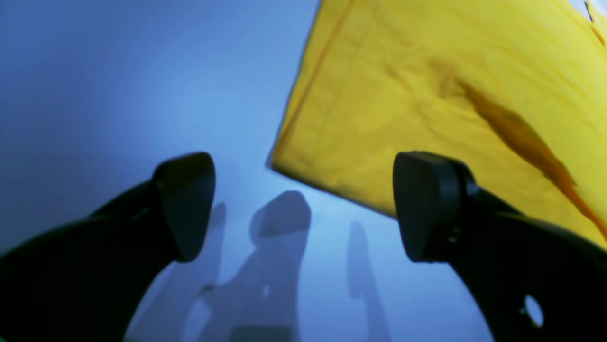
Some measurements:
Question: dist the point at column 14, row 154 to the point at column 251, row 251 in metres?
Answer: 0.132 m

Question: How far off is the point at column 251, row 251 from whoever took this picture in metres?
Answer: 0.155 m

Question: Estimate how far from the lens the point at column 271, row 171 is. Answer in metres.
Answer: 0.166 m

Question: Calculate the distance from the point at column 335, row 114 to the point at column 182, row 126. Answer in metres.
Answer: 0.103 m

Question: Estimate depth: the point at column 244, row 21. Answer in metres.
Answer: 0.180 m

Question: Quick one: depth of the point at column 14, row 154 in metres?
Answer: 0.129 m

